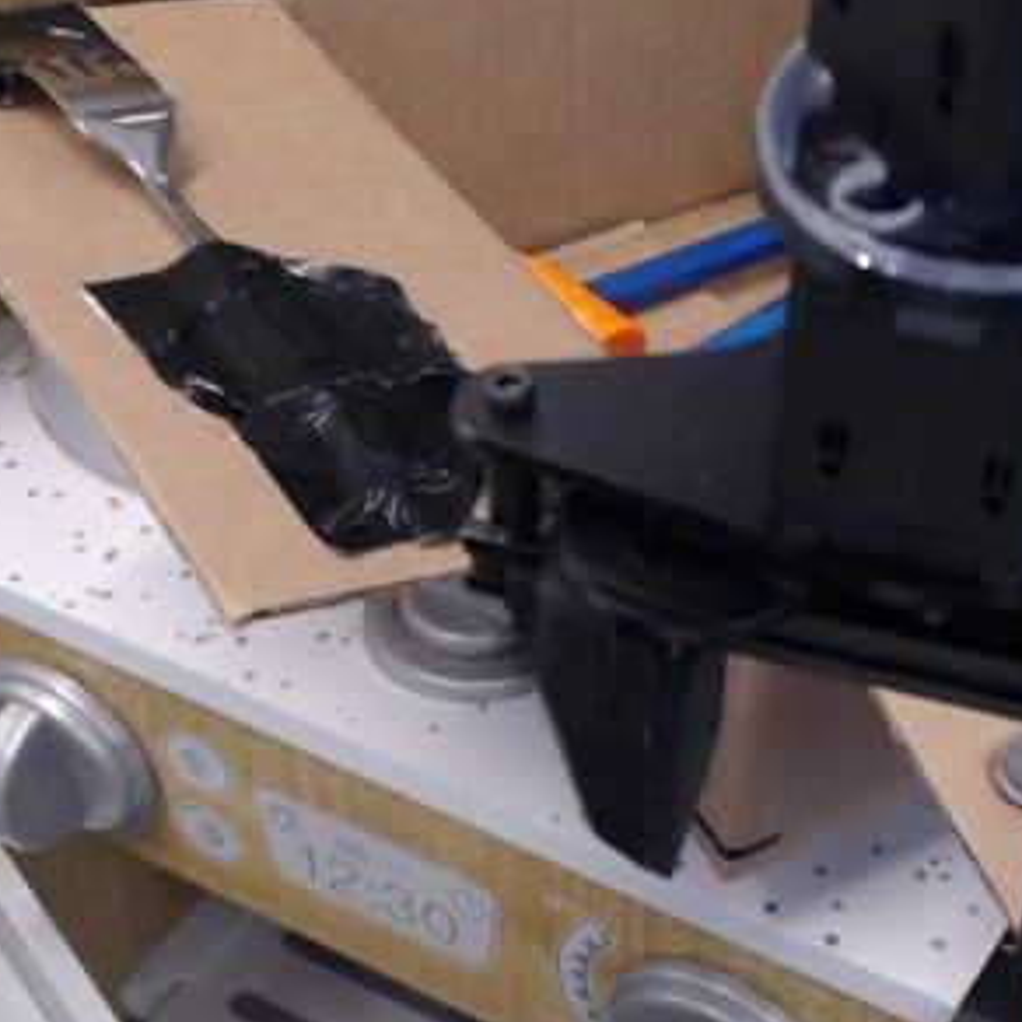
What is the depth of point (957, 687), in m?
0.237
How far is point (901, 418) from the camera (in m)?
0.201
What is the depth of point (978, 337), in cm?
19.1
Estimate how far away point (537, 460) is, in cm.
22.7
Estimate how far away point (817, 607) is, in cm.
23.6
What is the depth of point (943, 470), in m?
0.204
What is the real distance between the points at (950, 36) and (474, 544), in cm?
9.4
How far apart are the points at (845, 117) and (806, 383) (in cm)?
2.6
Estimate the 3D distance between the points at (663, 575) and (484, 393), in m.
0.029
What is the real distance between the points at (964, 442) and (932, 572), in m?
0.018
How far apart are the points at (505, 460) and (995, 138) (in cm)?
8.1
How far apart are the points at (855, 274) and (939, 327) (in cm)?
1.4
